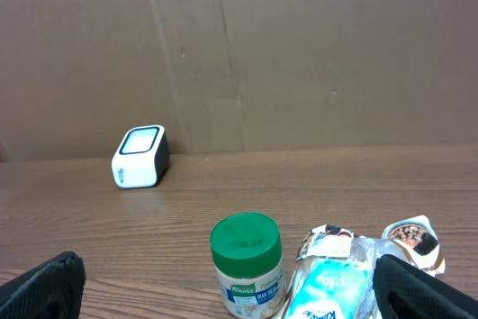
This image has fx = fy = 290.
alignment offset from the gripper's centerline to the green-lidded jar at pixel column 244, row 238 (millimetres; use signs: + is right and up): (7, -102)
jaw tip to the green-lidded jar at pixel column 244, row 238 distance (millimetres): 173
